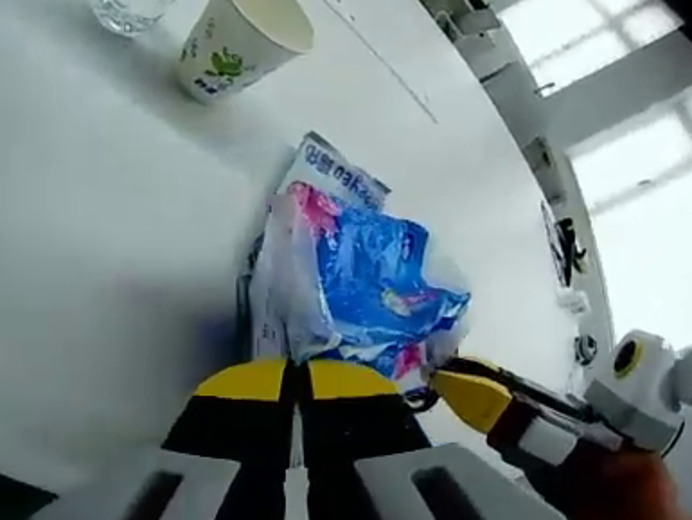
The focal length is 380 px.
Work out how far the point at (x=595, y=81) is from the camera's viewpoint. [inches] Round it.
102 inches
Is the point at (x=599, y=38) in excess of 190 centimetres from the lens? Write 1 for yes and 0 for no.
1
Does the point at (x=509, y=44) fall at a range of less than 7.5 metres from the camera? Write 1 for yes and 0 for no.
1
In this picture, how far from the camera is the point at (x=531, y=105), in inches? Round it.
69 inches
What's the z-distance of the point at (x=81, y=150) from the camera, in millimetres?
163 millimetres
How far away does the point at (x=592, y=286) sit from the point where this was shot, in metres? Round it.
2.15 metres
